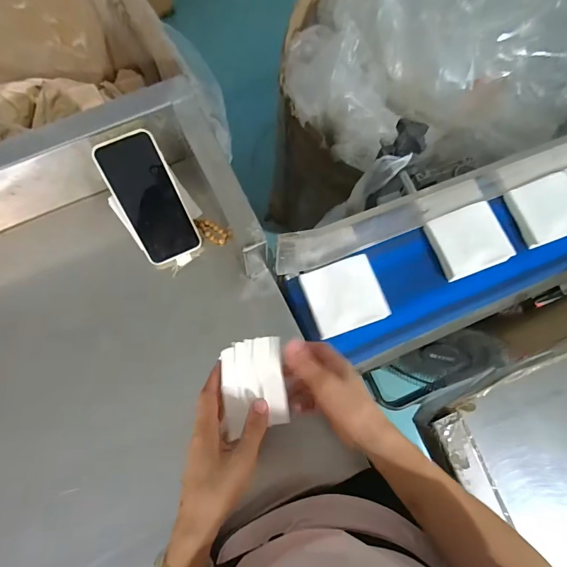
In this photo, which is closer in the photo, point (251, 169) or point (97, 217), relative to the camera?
point (97, 217)

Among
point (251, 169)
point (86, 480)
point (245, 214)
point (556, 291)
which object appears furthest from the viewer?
point (251, 169)

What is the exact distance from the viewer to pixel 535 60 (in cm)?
73.1

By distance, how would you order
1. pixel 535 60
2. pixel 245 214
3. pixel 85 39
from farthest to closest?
pixel 85 39 > pixel 535 60 > pixel 245 214

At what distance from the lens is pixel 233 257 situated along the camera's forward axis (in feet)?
1.709

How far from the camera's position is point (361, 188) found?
574 millimetres

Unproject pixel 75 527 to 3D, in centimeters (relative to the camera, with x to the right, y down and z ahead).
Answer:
(-28.4, 33.4, 47.1)

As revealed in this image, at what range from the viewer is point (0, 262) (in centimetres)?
50.3

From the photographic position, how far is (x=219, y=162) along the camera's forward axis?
17.47 inches

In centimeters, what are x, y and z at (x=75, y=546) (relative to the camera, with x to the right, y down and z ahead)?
(-28.0, 35.5, 46.0)

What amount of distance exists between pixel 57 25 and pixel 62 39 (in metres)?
0.026

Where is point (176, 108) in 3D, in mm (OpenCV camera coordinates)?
(-126, -203, 468)

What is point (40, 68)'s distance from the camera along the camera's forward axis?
2.808 feet

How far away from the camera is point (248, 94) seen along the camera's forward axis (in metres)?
1.633

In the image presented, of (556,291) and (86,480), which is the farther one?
(556,291)

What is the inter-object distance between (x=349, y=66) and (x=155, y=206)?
53.4cm

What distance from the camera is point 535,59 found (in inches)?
28.78

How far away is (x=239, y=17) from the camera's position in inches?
59.26

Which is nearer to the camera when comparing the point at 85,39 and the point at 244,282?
the point at 244,282

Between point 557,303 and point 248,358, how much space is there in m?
0.485

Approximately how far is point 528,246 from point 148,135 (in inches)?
21.16

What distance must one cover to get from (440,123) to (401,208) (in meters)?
0.519

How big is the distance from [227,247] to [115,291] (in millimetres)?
176
